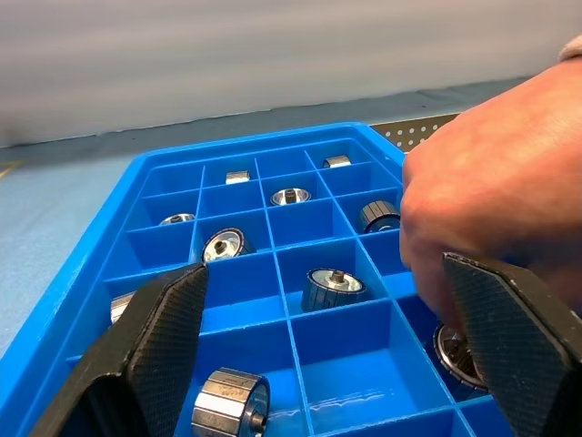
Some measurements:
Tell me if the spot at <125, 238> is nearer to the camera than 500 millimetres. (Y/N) Y
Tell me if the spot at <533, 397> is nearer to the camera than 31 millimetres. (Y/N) N
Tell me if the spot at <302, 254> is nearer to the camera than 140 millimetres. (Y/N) N
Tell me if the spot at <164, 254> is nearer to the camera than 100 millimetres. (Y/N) N
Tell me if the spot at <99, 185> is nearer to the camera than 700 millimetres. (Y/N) Y
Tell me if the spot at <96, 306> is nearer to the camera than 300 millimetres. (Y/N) Y
